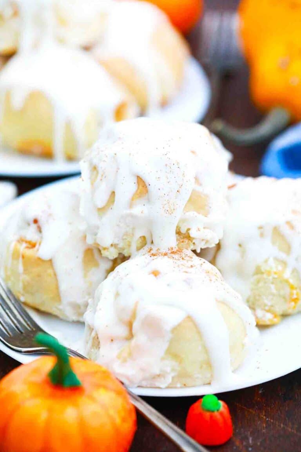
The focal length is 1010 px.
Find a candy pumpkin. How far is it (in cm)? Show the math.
Location: (209, 421)
Edges: (202, 398), (217, 445)
Size in the image = √((217 - 202)² + (445 - 398)²) = 49 px
Real size ≈ 2.0 cm
Distance = focal length · real size / size in the image = 1010 · 2.0 / 49 = 41.2 cm
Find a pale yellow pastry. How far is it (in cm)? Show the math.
Location: (169, 323)
Edges: (87, 312), (255, 333)
Size in the image = √((255 - 87)² + (333 - 312)²) = 169 px
Real size ≈ 7.0 cm
Distance = focal length · real size / size in the image = 1010 · 7.0 / 169 = 41.8 cm
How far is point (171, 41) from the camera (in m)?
0.76
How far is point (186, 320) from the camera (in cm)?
41.3
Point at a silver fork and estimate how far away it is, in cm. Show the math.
Location: (219, 52)
Edges: (209, 127), (222, 11)
Size in the image = √((222 - 209)² + (127 - 11)²) = 117 px
Real size ≈ 10.2 cm
Distance = focal length · real size / size in the image = 1010 · 10.2 / 117 = 88.1 cm
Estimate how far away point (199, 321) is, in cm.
41.4
